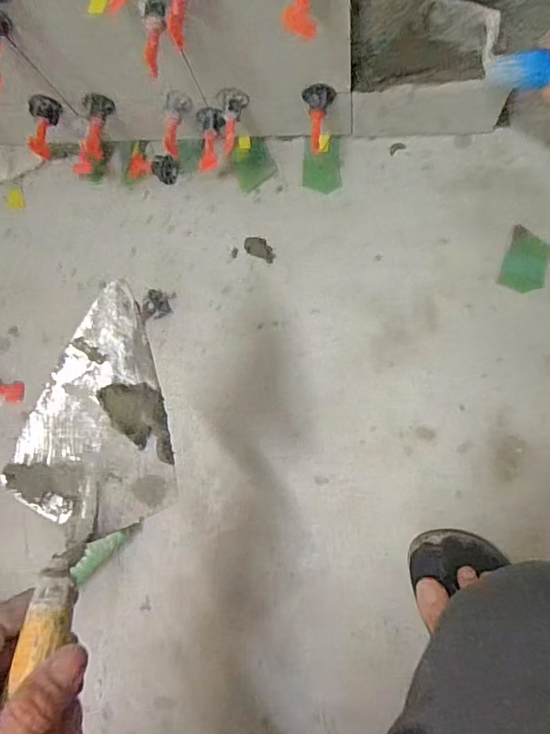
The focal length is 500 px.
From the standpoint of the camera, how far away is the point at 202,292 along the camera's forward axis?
58.0 centimetres

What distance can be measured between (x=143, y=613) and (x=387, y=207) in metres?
0.526

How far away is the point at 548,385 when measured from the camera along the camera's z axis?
51.9 cm

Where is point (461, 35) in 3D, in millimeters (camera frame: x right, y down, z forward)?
(154, -274, 412)

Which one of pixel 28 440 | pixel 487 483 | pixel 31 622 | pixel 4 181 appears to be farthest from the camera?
pixel 4 181

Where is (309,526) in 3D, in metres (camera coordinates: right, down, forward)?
(0.037, 0.172, 0.537)

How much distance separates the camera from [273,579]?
53.7 cm

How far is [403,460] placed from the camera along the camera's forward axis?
531mm

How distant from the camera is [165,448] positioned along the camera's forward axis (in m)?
0.326

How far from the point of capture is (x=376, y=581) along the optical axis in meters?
0.517

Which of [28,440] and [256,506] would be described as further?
[256,506]

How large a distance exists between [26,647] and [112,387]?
146 millimetres

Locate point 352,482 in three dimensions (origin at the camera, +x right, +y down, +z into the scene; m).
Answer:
(0.083, 0.124, 0.535)

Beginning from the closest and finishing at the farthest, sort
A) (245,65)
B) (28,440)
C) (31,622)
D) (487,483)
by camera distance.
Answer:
(31,622)
(28,440)
(245,65)
(487,483)

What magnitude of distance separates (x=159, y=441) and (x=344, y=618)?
0.326 meters

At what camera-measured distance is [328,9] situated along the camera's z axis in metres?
0.384

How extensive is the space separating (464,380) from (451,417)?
0.041 meters

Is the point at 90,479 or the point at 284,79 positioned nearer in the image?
the point at 90,479

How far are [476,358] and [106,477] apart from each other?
0.389 metres

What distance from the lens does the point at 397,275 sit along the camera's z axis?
1.782 ft

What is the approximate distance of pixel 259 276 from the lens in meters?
0.571

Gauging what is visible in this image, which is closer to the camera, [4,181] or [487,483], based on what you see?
[487,483]

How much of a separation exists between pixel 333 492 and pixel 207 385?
0.600 feet
